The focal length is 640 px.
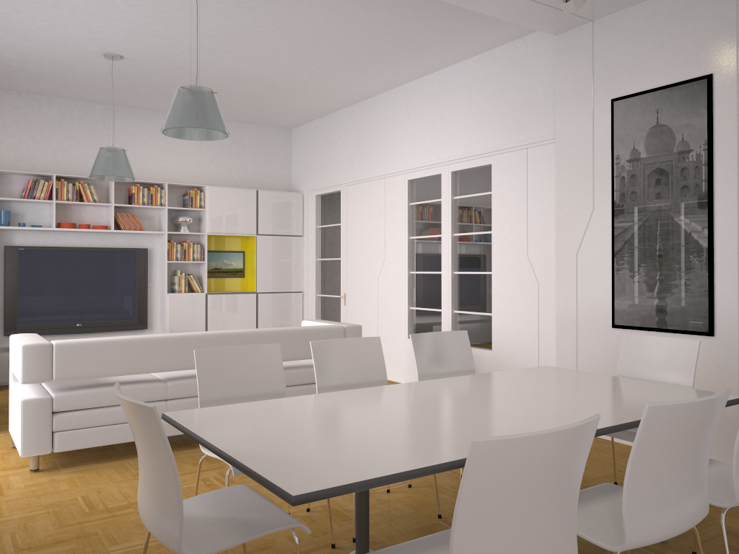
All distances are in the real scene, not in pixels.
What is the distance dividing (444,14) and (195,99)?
239 cm

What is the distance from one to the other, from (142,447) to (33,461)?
2.67 metres

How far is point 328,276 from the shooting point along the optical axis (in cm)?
959

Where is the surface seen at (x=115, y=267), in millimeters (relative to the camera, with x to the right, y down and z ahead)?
(-3282, 47, 8254)

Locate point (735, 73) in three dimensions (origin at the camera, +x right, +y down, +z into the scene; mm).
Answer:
(2409, -1253, 4208)

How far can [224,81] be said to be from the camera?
7385 millimetres

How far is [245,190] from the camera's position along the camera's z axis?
9.02 metres

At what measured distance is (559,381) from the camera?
3.47 metres

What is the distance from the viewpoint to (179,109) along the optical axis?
165 inches

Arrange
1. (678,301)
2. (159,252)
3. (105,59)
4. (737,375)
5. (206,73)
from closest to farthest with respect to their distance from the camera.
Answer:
1. (737,375)
2. (678,301)
3. (105,59)
4. (206,73)
5. (159,252)

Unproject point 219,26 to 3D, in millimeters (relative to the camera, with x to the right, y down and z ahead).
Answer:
(-1341, -2116, 5704)

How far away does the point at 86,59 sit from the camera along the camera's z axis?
21.7ft

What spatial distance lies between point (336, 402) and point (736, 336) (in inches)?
113

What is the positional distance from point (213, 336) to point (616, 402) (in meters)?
2.98

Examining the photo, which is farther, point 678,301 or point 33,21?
point 33,21

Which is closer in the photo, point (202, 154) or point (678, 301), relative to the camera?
point (678, 301)

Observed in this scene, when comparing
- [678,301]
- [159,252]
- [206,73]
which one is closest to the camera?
[678,301]

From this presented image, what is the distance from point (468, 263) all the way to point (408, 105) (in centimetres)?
207

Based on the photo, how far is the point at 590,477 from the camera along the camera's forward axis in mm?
4095

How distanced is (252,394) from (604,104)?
357 centimetres

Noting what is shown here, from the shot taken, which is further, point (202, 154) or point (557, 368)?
point (202, 154)

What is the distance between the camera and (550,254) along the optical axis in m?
5.69

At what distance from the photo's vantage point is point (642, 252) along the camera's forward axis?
474 cm
